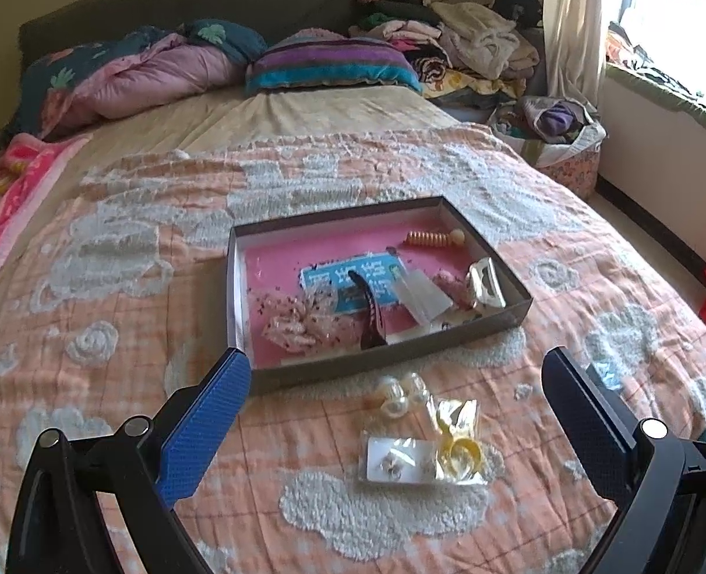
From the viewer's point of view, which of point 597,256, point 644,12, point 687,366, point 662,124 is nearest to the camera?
point 687,366

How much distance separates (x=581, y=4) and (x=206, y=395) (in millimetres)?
2051

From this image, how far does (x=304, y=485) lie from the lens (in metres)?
0.253

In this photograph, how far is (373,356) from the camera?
31.4 centimetres

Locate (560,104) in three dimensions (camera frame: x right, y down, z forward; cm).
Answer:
(96.4, -85.5, 132.4)

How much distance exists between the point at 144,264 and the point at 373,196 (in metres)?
0.368

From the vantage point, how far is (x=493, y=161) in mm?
686

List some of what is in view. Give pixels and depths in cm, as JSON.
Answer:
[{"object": "pink floor", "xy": [283, 279], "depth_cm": 42.4}, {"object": "orange quilt", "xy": [103, 291], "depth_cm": 39.8}]

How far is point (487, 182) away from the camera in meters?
0.612

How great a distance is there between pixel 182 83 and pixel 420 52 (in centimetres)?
107.0

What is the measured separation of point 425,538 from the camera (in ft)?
0.734

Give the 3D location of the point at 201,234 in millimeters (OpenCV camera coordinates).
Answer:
(-221, -71, 483)

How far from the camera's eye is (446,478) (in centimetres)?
23.9

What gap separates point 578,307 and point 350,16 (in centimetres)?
197.4

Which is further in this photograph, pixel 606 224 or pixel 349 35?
pixel 349 35

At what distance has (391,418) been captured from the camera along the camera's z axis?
11.77 inches

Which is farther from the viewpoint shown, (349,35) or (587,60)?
(349,35)

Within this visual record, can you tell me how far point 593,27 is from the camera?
110.3 centimetres
